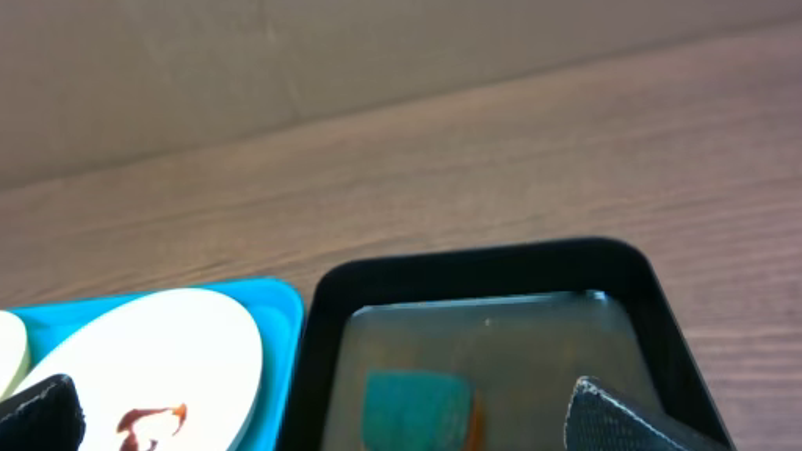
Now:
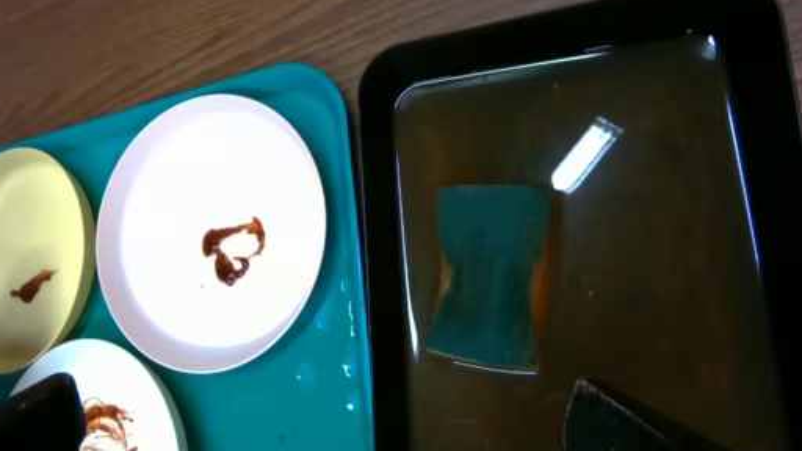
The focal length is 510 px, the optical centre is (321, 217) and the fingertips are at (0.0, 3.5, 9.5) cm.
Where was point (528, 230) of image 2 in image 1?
[448, 416]
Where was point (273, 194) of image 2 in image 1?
[210, 380]
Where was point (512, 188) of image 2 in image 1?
[437, 374]
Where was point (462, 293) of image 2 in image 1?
out of view
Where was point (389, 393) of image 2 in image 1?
out of view
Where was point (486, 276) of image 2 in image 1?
out of view
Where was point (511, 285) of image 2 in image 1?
out of view
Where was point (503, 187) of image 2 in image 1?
[428, 372]
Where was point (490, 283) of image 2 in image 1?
out of view
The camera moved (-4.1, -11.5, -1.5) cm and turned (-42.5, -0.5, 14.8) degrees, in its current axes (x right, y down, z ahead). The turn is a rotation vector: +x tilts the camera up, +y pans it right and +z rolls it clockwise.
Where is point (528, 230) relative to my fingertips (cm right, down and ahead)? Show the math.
Match in image 1: (448, 416)
Lens distortion: small
Corrected for the turn = (448, 416) rotated by (42.5, 0.5, -14.8) degrees = (452, -19)
Shift in y = -19 - 230 = -249 px
Pixels from centre = -19 - 217 = -236 px
Depth = (focal length * move down - pixels from centre * move ahead) / shift = (510 * (-11.5) - (-236) * (-1.5)) / (-249) = (-5865 - 354) / (-249) = -6219 / (-249) = 25.0 cm
Right of the camera = (x - centre x) * depth / focal length = (528 - 321) * 25.0 / 510 = 10.1 cm
Down from the camera = (y - centre y) * depth / focal length = (230 - 217) * 25.0 / 510 = 0.6 cm
From the fingertips = (right, down, depth) - fingertips = (10.1, 0.6, 25.0) - (0.0, 3.5, 9.5) = (10.1, -2.9, 15.5) cm
Between the fingers? no
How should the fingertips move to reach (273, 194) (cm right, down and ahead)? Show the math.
Match in image 1: (210, 380)
Lens distortion: small
Corrected for the turn = (210, 380) rotated by (42.5, 0.5, -14.8) degrees = (206, 11)
Shift in y = 11 - 194 = -183 px
Pixels from centre = 11 - 217 = -206 px
Depth = (focal length * move down - pixels from centre * move ahead) / shift = (510 * (-11.5) - (-206) * (-1.5)) / (-183) = (-5865 - 309) / (-183) = -6174 / (-183) = 33.7 cm
Right of the camera = (x - centre x) * depth / focal length = (273 - 321) * 33.7 / 510 = -3.2 cm
Down from the camera = (y - centre y) * depth / focal length = (194 - 217) * 33.7 / 510 = -1.5 cm
From the fingertips = (right, down, depth) - fingertips = (-3.2, -1.5, 33.7) - (0.0, 3.5, 9.5) = (-3.2, -5.0, 24.2) cm
Between the fingers? no
